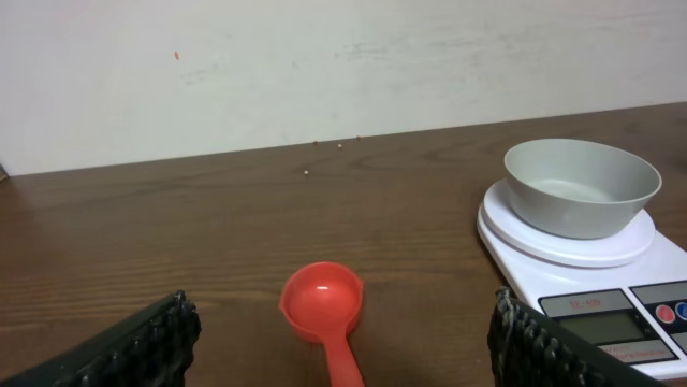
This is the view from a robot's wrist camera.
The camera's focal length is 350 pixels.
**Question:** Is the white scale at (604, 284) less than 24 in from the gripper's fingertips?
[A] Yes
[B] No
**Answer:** A

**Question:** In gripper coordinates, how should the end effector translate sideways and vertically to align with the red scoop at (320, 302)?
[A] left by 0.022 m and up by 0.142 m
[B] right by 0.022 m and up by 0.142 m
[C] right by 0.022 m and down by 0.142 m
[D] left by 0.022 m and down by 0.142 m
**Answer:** D

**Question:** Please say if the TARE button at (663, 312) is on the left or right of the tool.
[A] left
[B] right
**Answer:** B

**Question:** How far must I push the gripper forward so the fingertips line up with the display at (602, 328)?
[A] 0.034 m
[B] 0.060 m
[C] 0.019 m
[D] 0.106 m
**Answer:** D

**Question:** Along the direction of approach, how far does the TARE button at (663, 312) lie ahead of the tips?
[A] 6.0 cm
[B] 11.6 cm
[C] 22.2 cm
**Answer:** B

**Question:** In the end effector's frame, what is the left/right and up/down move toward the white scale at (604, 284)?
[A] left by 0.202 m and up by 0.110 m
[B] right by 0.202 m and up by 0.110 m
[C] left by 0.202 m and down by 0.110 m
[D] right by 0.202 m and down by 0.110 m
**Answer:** D

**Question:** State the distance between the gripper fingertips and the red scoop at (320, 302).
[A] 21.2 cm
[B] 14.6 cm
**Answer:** A

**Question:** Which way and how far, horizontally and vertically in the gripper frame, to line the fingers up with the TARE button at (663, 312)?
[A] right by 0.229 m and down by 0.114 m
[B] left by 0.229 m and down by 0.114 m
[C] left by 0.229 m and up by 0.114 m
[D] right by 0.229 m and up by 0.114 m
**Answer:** A

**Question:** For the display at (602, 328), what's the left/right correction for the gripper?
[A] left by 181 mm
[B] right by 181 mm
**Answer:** B

